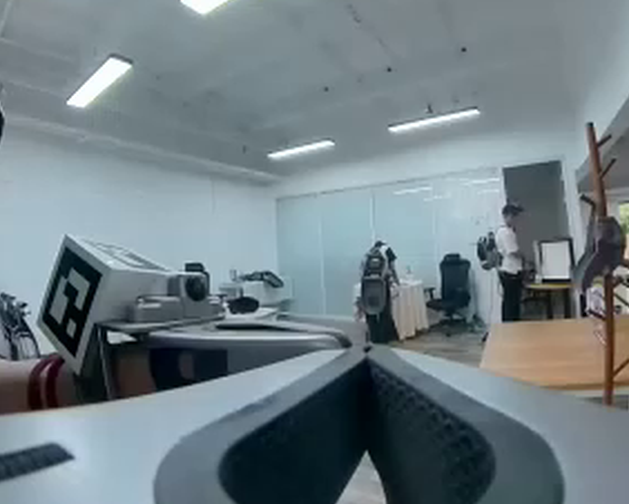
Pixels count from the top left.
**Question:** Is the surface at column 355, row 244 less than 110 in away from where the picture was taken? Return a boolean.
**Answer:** False

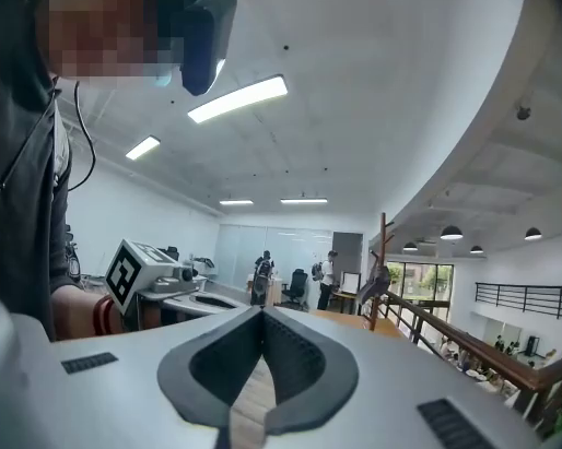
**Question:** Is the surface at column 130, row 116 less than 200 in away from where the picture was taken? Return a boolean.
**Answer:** True

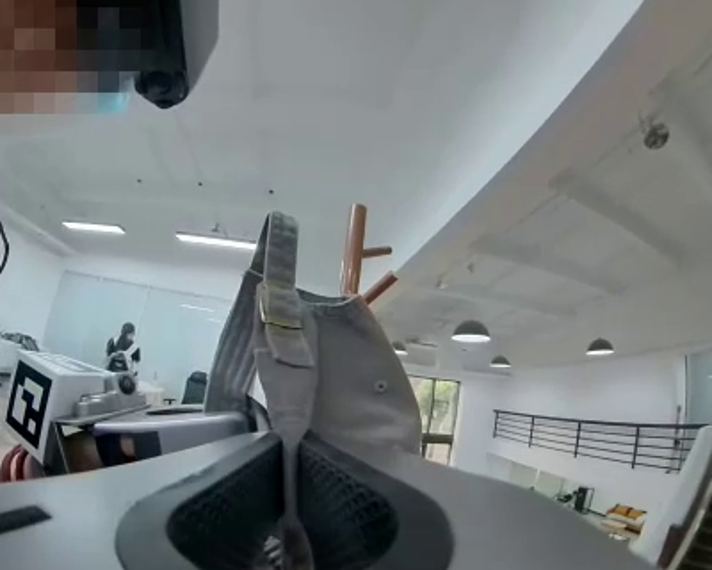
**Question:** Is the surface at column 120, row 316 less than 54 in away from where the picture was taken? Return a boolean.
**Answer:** False

